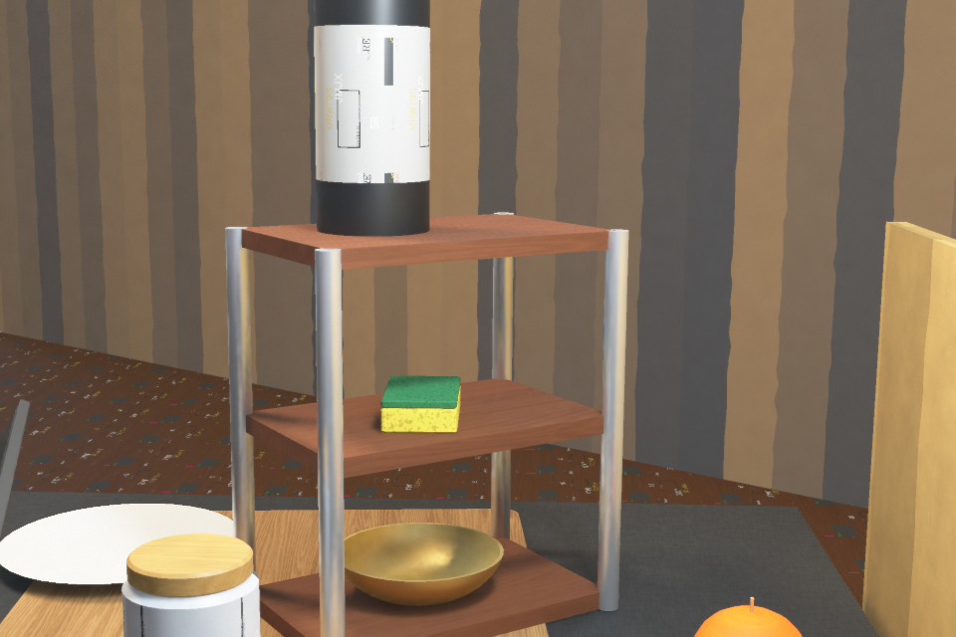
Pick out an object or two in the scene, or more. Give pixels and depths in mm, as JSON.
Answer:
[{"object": "plate", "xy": [100, 539], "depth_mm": 1232}, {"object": "bowl", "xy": [420, 561], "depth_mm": 1128}]

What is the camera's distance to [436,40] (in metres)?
4.014

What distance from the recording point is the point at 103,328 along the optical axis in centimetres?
522.6

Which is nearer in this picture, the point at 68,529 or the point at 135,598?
the point at 135,598

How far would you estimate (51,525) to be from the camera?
1245 millimetres

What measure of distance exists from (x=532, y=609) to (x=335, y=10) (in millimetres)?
490

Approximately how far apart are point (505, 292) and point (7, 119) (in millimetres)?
4759

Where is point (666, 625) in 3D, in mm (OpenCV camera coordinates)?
(152, 248, 1059)

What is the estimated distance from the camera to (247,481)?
1064 millimetres

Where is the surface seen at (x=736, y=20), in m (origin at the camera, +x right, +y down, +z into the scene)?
(0.672, -0.776, 3.409)

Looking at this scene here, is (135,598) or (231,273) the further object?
(231,273)

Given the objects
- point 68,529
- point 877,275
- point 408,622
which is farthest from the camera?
point 877,275

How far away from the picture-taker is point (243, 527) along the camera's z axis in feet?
3.508

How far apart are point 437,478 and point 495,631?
101.58 inches

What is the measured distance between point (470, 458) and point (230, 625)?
300.6cm

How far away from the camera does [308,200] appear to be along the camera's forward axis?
14.562 feet

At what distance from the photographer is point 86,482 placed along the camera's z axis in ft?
11.617

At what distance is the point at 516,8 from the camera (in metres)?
3.821
